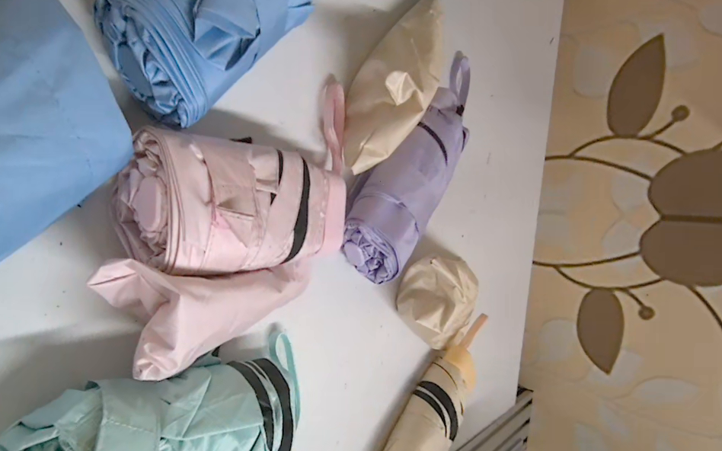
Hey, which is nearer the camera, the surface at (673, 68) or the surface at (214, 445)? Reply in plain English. In the depth comparison of the surface at (673, 68) and the surface at (214, 445), the closer one is the surface at (214, 445).
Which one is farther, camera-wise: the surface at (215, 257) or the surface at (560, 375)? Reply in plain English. Comparing how far the surface at (215, 257) and the surface at (560, 375) are from the camera, the farther is the surface at (560, 375).
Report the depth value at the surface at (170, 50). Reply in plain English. In camera coordinates, the surface at (170, 50) has a depth of 218 mm.
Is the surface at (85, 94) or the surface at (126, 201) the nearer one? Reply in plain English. In the depth comparison of the surface at (85, 94) and the surface at (126, 201), the closer one is the surface at (85, 94).
